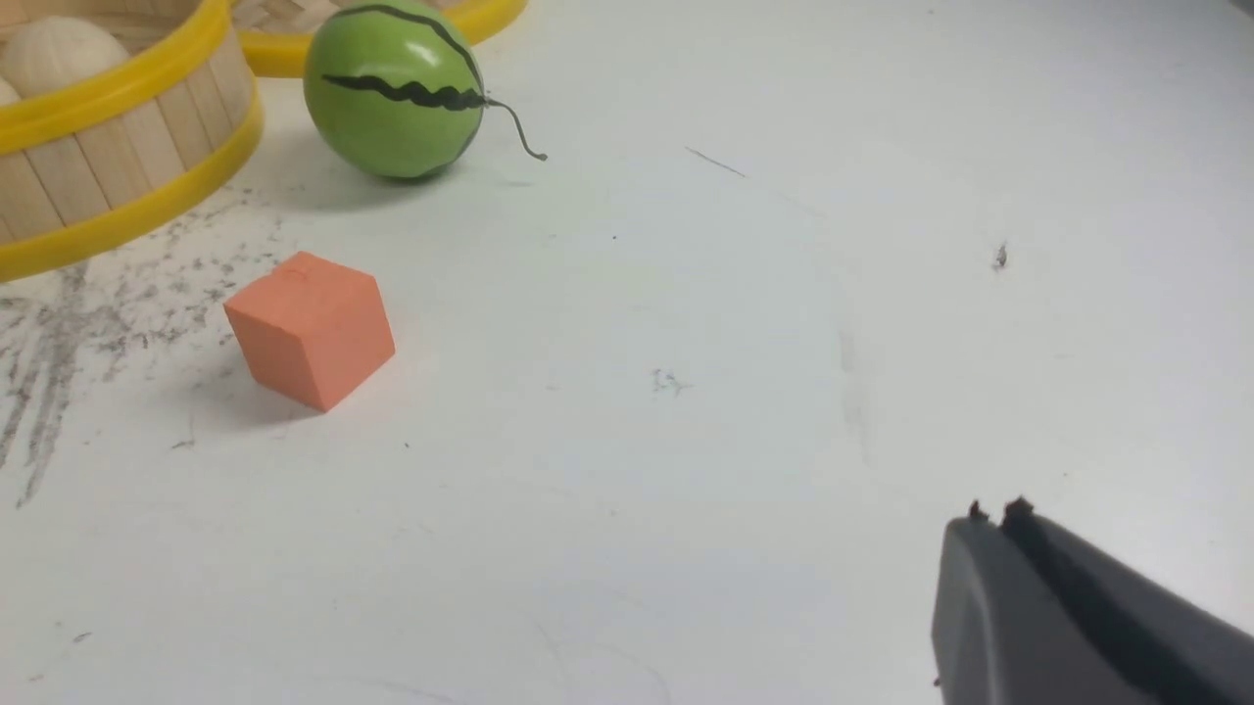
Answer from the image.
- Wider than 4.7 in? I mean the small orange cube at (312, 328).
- nope
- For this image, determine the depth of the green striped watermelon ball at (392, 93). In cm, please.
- Around 36.3 cm.
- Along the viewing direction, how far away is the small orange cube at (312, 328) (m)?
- 0.285 m from the camera.
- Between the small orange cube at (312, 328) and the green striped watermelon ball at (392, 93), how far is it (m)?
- 0.126 m or so.
